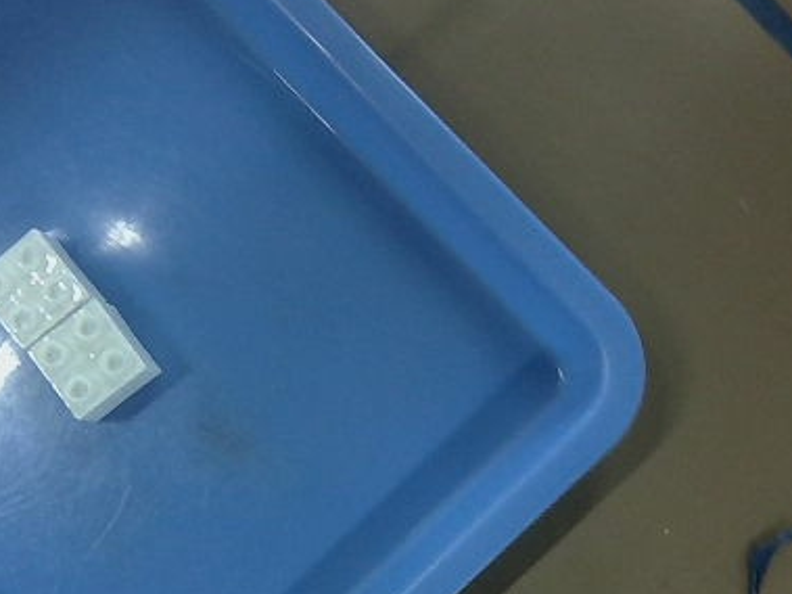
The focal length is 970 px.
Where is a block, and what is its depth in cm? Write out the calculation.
Pixel: (92, 360)
Opposite edges: (62, 320), (122, 401)
Size in the image = √((122 - 62)² + (401 - 320)²) = 101 px
Physical size ≈ 3.6 cm
Depth = focal length · physical size / size in the image = 970 · 3.6 / 101 = 34.6 cm
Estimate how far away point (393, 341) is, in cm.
36.2
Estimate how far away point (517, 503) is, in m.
0.328
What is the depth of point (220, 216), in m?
0.368
